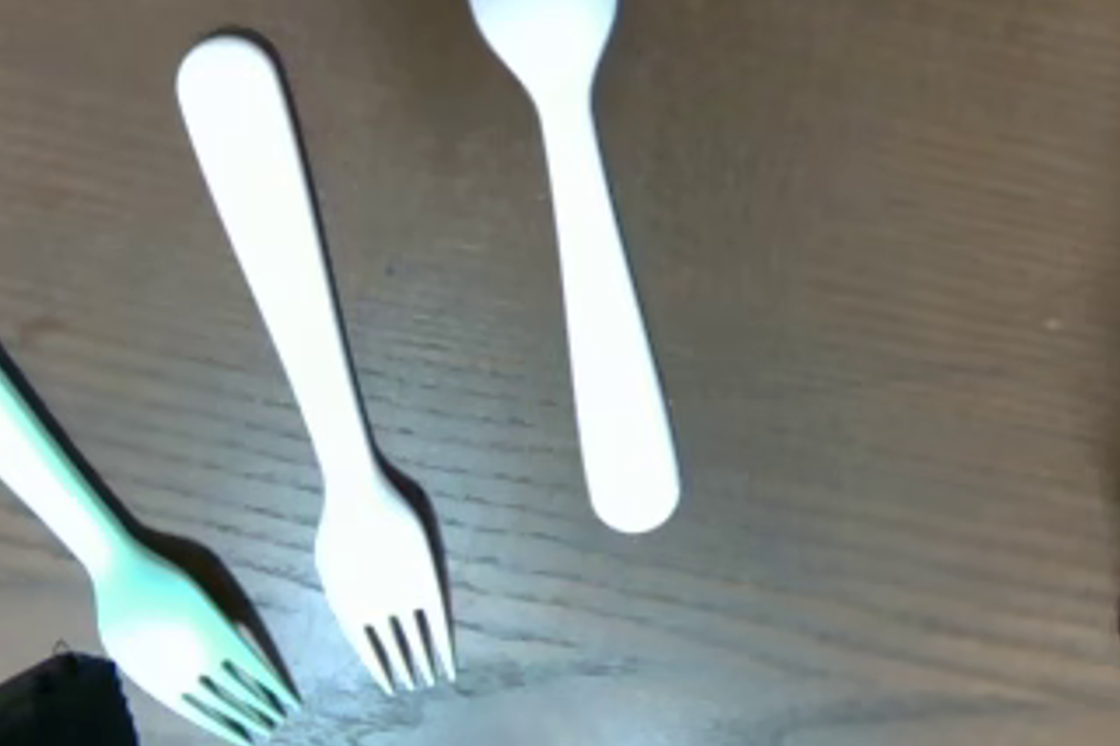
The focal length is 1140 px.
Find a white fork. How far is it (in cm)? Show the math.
Location: (376, 558)
Edge pixels: (220, 36), (412, 688)
Span in pixels = sqrt((412 - 220)^2 + (688 - 36)^2) = 680 px
Physical span ≈ 16.1 cm
Depth = focal length * physical span / span in pixels = 1140 * 16.1 / 680 = 27.0 cm
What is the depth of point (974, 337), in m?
0.286
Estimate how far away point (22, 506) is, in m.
0.264
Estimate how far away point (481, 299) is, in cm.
27.1
